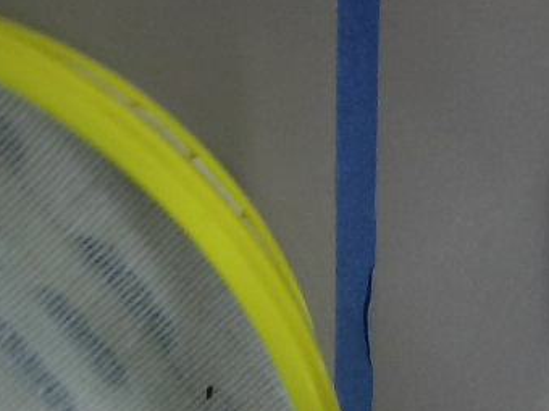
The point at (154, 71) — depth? 18.0 centimeters
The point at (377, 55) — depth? 17.8 centimeters
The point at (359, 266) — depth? 18.5 centimeters
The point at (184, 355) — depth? 16.0 centimeters
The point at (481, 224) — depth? 18.2 centimeters
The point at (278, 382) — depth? 15.6 centimeters
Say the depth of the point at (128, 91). 17.3 centimeters
